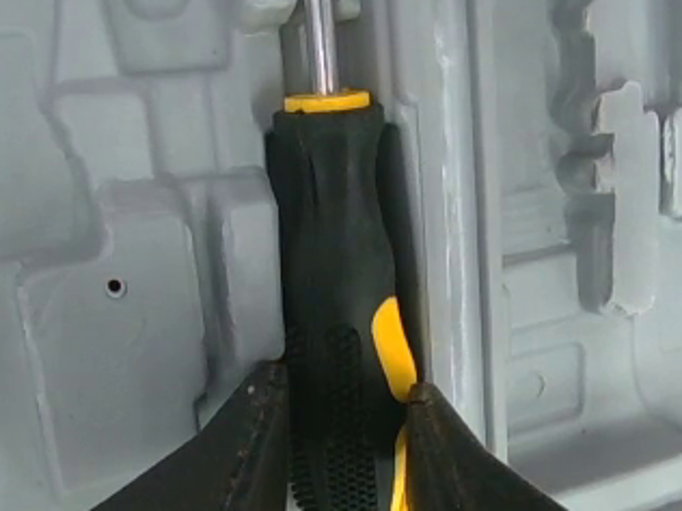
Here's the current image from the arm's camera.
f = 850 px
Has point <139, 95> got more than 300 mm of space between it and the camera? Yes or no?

No.

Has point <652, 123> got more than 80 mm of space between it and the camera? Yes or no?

Yes.

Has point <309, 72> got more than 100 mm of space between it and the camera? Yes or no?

Yes.

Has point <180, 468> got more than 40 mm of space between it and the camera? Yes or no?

Yes.

